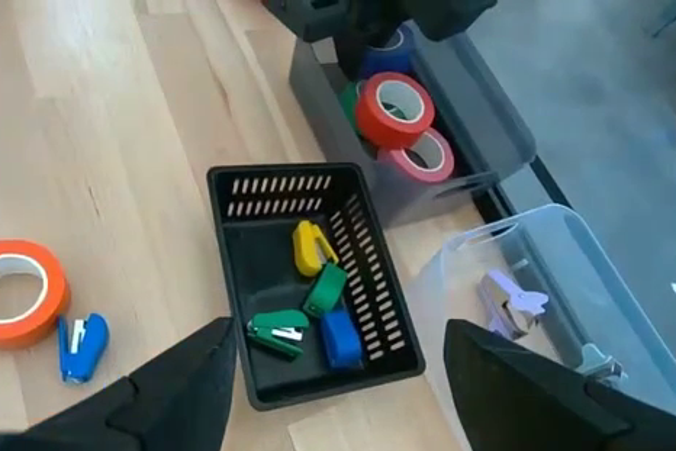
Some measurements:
Q1. Suppose you trimmed away the left half of the picture. Would most of the orange tape roll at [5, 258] remain?
A1. No

Q2. Does the right side of the frame lie nearer to the orange tape roll than the left side does?
A2. No

